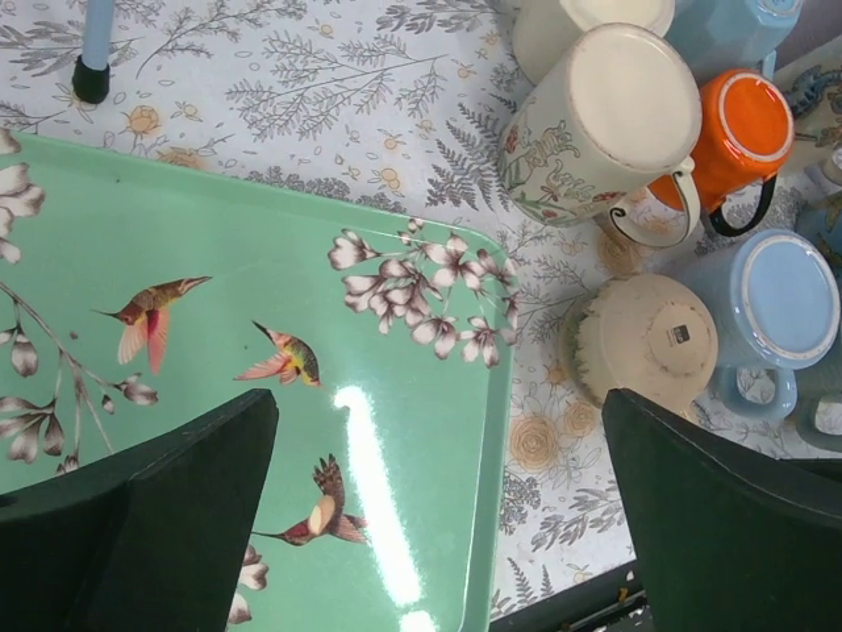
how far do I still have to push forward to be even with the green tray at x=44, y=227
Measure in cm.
roughly 17.9 cm
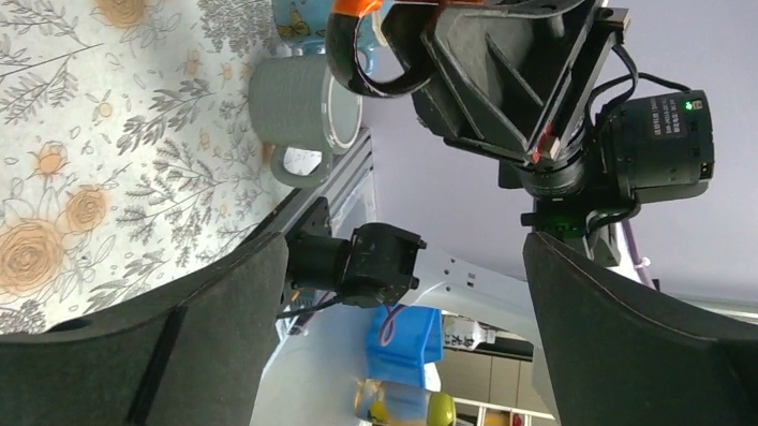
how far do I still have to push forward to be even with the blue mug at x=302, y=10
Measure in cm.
roughly 35.3 cm
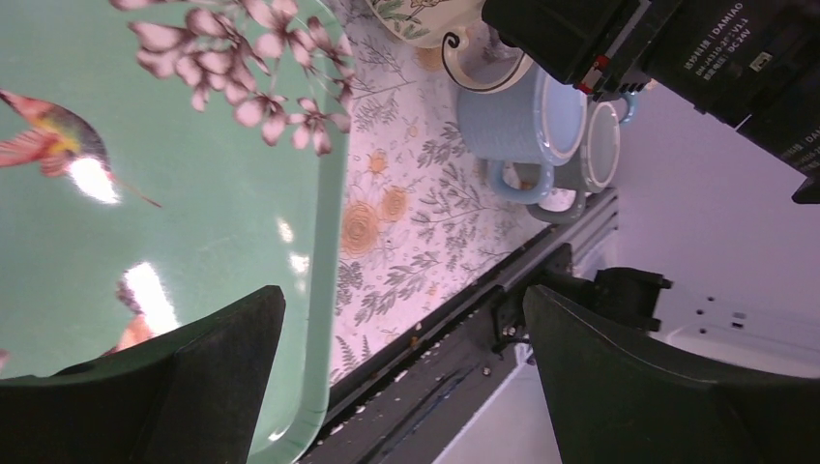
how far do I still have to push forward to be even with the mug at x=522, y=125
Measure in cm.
roughly 20.9 cm
